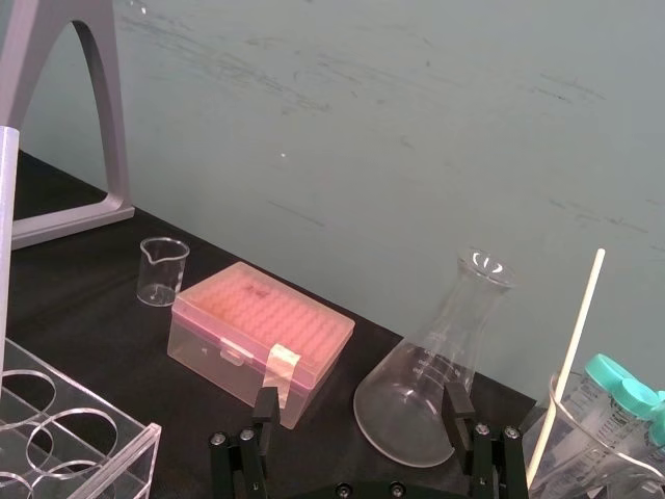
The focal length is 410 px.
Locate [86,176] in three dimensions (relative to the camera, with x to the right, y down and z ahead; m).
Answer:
(-0.515, -0.165, 0.836)

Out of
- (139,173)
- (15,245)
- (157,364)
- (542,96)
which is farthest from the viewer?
(139,173)

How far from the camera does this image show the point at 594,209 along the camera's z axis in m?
0.565

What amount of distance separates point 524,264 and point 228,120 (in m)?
0.539

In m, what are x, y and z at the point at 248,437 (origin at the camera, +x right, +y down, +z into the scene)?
(-0.032, 0.066, 0.148)

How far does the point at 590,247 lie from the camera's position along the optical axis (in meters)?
0.581

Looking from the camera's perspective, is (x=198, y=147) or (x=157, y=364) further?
(x=198, y=147)

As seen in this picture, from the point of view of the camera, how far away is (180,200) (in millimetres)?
791

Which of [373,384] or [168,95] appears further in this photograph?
[168,95]

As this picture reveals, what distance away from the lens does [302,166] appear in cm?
68.7

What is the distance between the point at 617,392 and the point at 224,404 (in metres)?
0.245

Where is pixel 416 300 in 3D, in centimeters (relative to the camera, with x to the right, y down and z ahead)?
(13.5, 7.6, 69.8)

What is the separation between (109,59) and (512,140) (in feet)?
1.628

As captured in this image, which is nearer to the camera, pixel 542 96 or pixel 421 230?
pixel 542 96

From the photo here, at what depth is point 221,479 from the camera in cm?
13.9

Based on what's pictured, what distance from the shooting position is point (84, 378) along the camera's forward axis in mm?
268

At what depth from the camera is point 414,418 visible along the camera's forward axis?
280mm

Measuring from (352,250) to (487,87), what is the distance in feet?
1.052

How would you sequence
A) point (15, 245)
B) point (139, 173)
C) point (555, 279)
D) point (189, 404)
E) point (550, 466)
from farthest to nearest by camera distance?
point (139, 173)
point (555, 279)
point (15, 245)
point (189, 404)
point (550, 466)

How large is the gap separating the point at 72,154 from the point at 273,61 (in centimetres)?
48.9

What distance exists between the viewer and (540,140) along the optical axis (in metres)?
0.560

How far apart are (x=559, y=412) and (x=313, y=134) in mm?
541

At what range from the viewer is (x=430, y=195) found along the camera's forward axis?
0.633 metres
